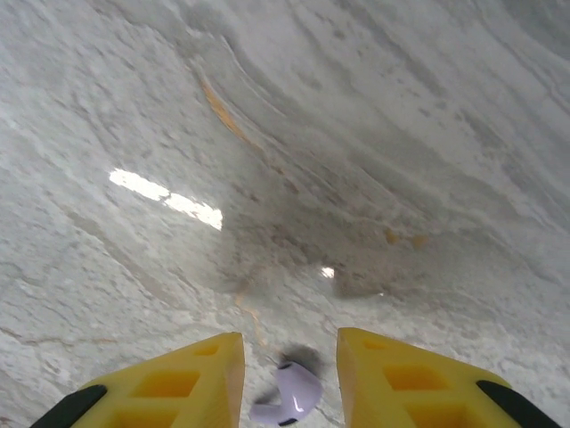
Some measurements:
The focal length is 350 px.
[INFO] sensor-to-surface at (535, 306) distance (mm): 102
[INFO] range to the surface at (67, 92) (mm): 93
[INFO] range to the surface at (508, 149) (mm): 87
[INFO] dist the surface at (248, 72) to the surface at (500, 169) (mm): 69
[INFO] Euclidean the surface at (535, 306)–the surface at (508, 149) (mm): 49
